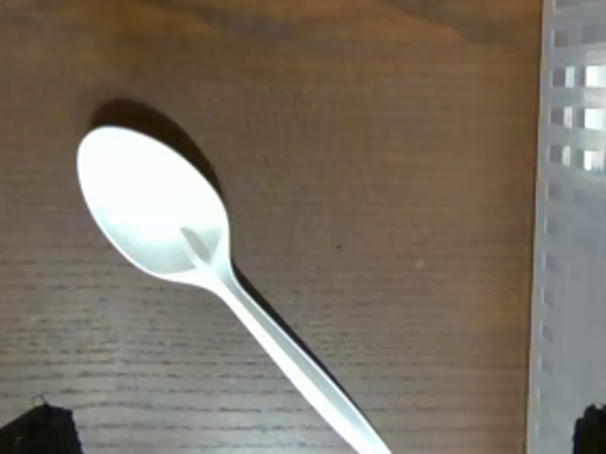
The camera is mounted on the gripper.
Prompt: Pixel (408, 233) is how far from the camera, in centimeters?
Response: The depth is 26.2 centimeters.

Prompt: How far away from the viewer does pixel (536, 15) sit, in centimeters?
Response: I'd estimate 25.4 centimeters.

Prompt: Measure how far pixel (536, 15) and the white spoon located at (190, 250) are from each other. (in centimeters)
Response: I get 15.4 centimeters.

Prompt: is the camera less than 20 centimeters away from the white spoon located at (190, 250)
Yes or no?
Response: No.

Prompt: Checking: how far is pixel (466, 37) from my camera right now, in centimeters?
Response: Roughly 25.1 centimeters.

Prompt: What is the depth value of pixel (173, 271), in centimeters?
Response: Roughly 24.2 centimeters from the viewpoint.

